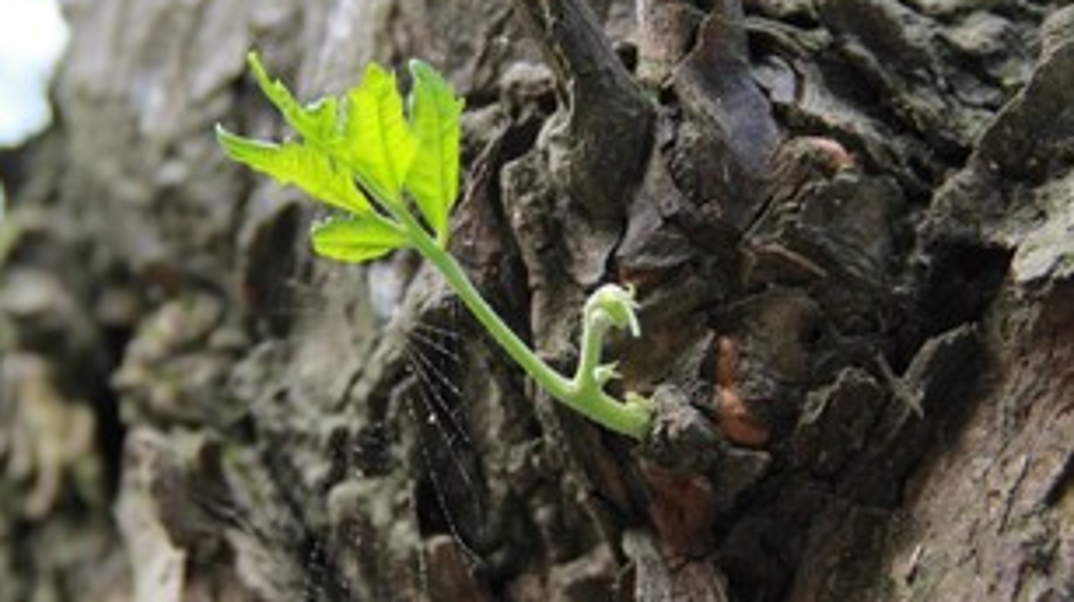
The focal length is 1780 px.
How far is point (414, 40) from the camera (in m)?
0.247
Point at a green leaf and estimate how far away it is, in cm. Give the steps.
Pixel: (435, 145)
Opposite edges: (432, 68), (442, 243)
Apparent size = sqrt((442 - 432)^2 + (243 - 68)^2) = 175 px
Physical size: about 1.9 cm
Depth = focal length * physical size / apparent size = 1780 * 1.9 / 175 = 19.3 cm
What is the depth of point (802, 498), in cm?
20.8
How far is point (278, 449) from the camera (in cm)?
25.1
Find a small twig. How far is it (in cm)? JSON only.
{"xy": [582, 82], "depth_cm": 20.1}
